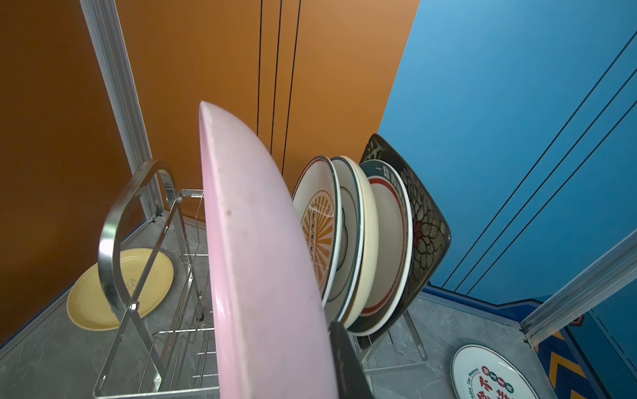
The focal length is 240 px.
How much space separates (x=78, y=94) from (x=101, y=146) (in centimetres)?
11.9

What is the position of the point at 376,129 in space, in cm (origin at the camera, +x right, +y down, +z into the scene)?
(12.6, -14.3, 52.6)

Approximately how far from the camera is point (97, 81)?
0.53 meters

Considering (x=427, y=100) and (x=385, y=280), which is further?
(x=427, y=100)

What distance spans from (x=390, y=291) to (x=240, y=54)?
1.659ft

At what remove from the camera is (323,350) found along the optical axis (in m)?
0.07

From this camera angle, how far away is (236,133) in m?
0.09

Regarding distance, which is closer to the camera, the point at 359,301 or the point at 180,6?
the point at 359,301

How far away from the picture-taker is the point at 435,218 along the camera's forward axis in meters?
0.21

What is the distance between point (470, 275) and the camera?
27.28 inches

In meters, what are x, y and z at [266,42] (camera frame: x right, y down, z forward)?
(-0.104, -0.294, 0.475)

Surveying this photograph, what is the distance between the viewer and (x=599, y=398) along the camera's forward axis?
0.55 metres

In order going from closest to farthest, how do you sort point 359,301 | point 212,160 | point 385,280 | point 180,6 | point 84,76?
point 212,160
point 359,301
point 385,280
point 180,6
point 84,76

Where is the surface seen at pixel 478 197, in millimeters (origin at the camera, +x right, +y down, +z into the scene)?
(367, -4, 564)

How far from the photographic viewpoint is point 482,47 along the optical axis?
417mm

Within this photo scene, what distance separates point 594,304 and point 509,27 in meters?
0.63

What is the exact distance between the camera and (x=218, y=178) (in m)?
0.07

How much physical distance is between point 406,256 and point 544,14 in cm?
44.9

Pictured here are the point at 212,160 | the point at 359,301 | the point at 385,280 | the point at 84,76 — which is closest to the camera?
the point at 212,160

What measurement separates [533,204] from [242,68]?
2.283 ft

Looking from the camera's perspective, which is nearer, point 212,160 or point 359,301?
point 212,160

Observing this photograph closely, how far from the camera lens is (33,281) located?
19.75 inches

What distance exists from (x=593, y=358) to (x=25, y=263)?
1259 millimetres
